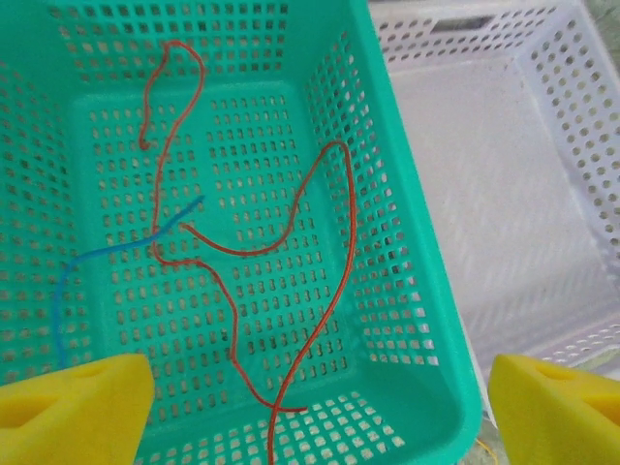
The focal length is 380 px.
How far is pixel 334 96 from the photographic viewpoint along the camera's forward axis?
305 mm

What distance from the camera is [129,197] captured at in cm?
30.6

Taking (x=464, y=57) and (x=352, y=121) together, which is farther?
(x=464, y=57)

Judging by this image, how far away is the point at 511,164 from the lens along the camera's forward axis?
0.402 metres

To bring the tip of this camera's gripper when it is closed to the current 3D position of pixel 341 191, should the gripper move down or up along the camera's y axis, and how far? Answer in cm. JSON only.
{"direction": "up", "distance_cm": 7.0}

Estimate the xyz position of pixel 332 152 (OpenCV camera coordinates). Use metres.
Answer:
(0.015, -0.068, 0.321)

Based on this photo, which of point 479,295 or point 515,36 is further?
point 515,36

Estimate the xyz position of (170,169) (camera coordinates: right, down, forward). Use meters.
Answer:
(-0.121, -0.053, 0.316)

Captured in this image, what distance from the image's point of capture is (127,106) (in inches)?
12.55

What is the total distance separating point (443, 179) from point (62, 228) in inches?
12.97

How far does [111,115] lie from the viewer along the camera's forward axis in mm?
314

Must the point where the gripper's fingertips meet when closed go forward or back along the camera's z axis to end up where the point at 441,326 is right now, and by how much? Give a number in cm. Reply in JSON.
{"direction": "forward", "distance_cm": 14.3}

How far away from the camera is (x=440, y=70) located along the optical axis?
406 mm

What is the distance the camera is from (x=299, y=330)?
311 mm

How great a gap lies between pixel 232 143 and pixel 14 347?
8.35 inches

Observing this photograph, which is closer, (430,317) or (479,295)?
(430,317)

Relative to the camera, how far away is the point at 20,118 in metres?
0.244

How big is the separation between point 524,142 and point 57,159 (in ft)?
1.450

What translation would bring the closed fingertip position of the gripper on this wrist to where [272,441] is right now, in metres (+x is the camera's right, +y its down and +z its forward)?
(-0.027, 0.094, 0.140)

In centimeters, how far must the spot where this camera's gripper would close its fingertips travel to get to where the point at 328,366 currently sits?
23.1

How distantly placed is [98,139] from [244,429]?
0.252 m

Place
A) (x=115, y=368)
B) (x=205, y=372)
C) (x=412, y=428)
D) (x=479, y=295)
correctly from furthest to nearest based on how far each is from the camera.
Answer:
(x=479, y=295)
(x=205, y=372)
(x=412, y=428)
(x=115, y=368)

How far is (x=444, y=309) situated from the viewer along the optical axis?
0.773 ft

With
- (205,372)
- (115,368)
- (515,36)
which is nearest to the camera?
(115,368)

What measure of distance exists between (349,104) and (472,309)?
0.719ft

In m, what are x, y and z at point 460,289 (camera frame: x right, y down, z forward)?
(0.137, 0.053, 0.357)

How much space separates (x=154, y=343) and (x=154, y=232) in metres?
0.085
